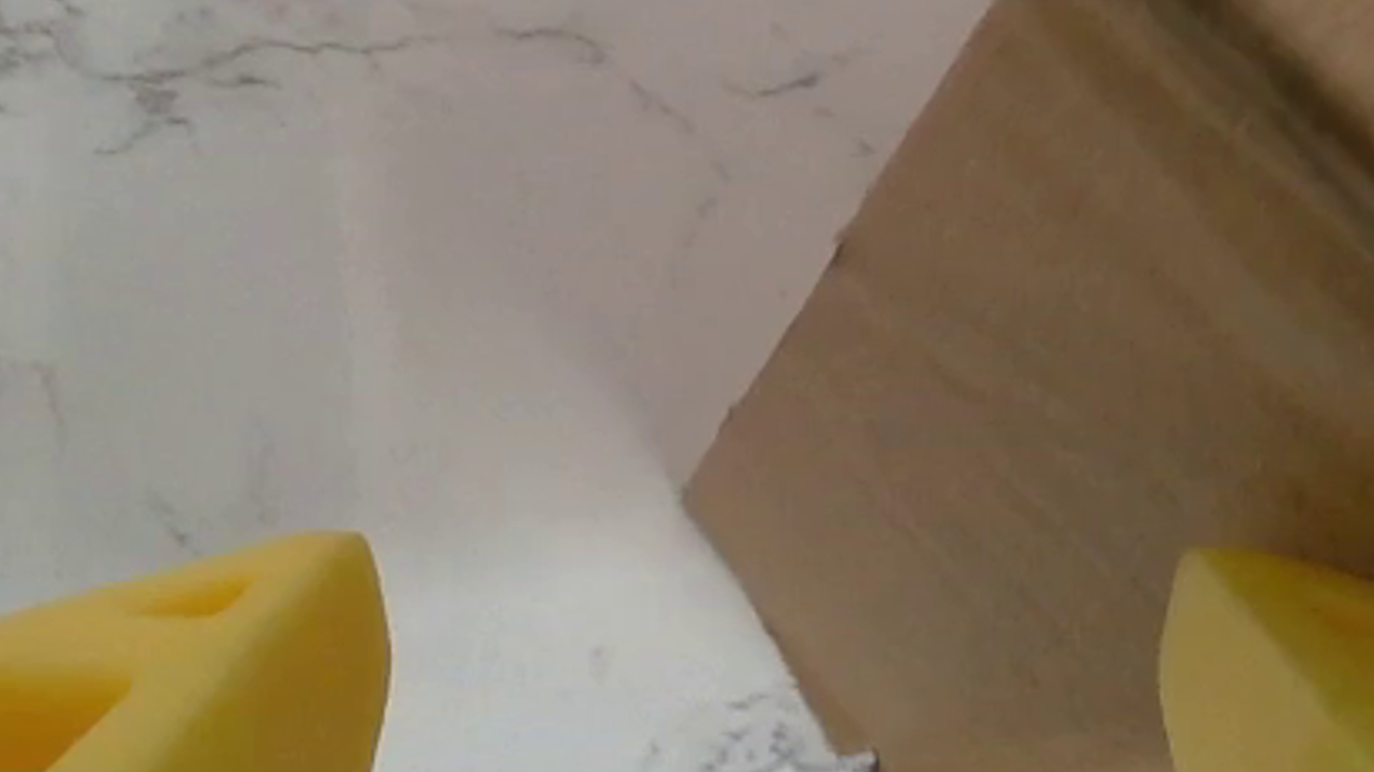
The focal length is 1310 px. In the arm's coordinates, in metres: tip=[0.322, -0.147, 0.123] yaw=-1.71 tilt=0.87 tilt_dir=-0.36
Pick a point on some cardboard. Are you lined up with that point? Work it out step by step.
Cardboard: at (1362, 205)
Going straight down, the gripper lands at: (595, 624)
Gap right in the image ≈ 0.021 m
Gap up in the image ≈ 0.020 m
Image right, in the arm's axes = (cos(yaw), sin(yaw)) = (cos(-1.71), sin(-1.71)) = (-0.139, -0.990)
Image up, in the arm's axes = (-sin(yaw), cos(yaw)) = (0.990, -0.139)
Move = gap right × image right + gap up × image up = 0.021 × (-0.139, -0.990) + 0.020 × (0.990, -0.139) = (0.017, -0.024) m
Goal = tip + move = (0.322, -0.147) + (0.017, -0.024) = (0.339, -0.171) m
Length of the move = √(0.017² + (-0.024)²) = 0.029 m
Lined up (within 0.02 m)? 0.029 ≥ 0.02, so no
